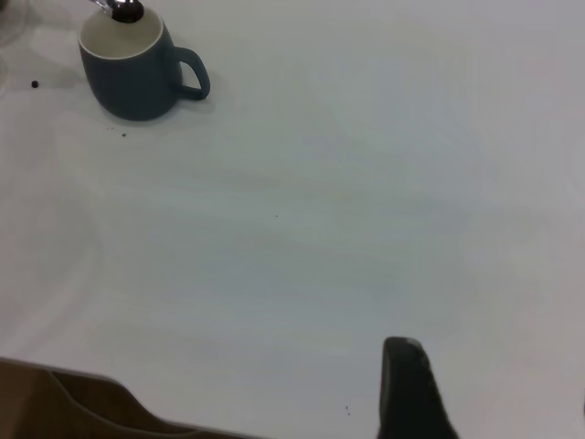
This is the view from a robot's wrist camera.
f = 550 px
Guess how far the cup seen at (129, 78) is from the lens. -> about 20.4 in
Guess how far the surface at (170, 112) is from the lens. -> about 23.3 in
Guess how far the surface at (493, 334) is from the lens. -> about 18.5 in
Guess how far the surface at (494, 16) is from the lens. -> about 25.7 in
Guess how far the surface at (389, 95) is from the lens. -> about 23.6 in
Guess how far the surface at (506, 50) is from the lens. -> about 24.7 in
